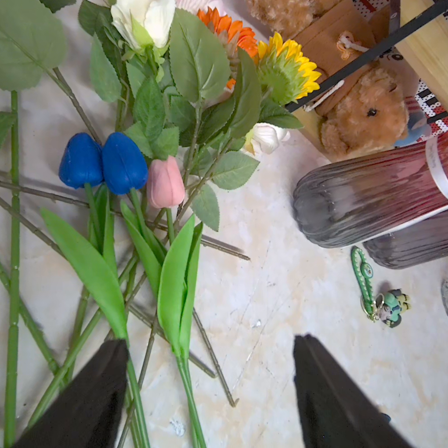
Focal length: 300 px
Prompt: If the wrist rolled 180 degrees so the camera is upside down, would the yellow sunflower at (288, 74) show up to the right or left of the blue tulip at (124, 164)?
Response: Left.

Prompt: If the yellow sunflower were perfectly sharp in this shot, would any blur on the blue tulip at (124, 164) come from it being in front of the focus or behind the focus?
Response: In front of the focus.

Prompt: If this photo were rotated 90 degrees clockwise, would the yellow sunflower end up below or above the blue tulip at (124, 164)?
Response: Below.

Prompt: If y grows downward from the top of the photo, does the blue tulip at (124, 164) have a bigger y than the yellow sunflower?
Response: Yes.

